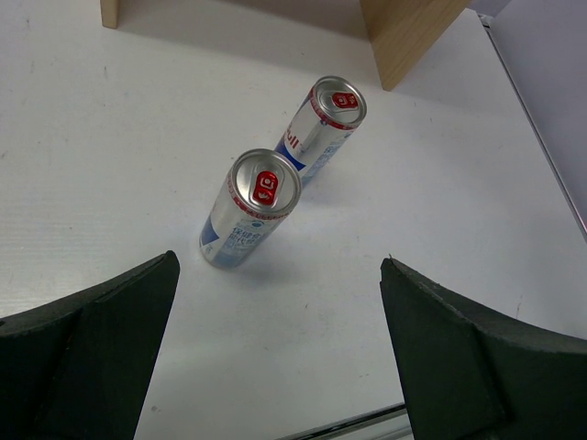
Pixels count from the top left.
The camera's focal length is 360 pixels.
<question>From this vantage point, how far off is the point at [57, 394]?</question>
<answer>3.0 inches or so.</answer>
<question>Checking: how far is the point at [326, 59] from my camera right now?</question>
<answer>Its depth is about 20.6 inches.</answer>
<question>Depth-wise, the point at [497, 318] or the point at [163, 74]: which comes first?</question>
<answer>The point at [497, 318] sits closer.</answer>
